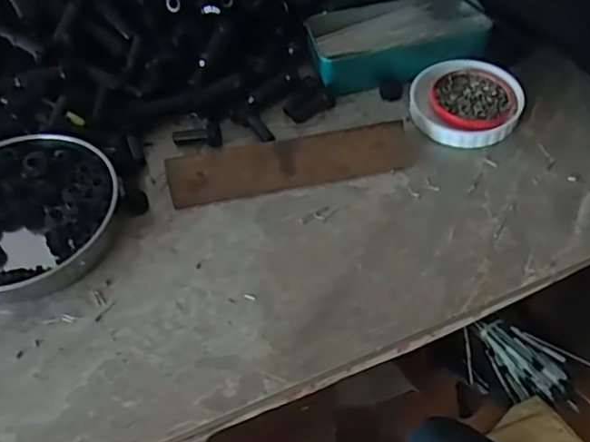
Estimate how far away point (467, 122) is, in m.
0.48
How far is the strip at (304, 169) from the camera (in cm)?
44.6
